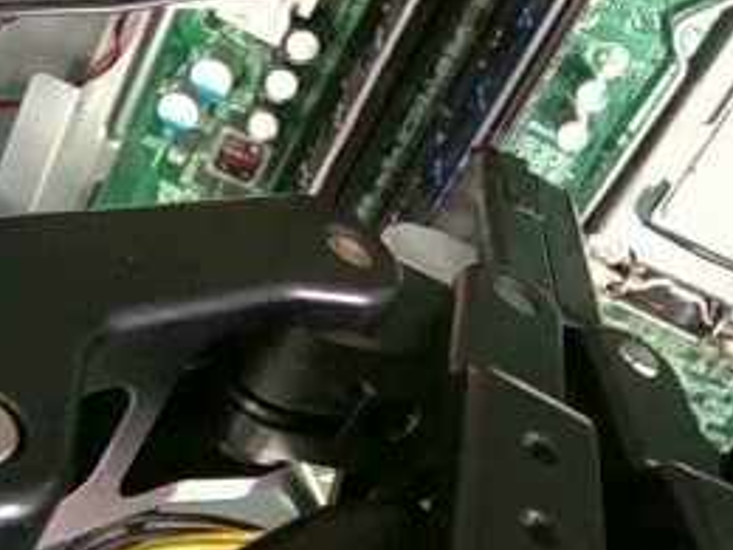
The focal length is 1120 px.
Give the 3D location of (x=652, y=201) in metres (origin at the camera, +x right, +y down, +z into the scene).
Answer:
(0.059, -0.015, 0.230)

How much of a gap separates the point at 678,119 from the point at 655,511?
136mm

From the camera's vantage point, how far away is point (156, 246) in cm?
10.2

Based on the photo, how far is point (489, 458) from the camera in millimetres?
89

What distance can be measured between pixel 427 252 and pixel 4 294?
0.060 m

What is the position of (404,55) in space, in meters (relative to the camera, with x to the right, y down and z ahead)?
(0.007, -0.042, 0.213)

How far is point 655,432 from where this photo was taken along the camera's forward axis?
0.113 meters

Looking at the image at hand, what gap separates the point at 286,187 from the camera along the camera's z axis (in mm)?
231

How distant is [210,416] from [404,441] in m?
0.021

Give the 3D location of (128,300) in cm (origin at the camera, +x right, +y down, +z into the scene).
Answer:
(-2.0, 0.2, 9.3)

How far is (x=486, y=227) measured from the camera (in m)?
0.143

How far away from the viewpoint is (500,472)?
0.088 m

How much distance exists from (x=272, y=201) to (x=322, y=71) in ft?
0.355

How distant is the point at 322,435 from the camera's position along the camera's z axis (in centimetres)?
11.4

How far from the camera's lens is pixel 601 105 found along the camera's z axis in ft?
0.737

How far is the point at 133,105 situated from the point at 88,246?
145mm

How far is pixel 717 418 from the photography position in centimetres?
26.2
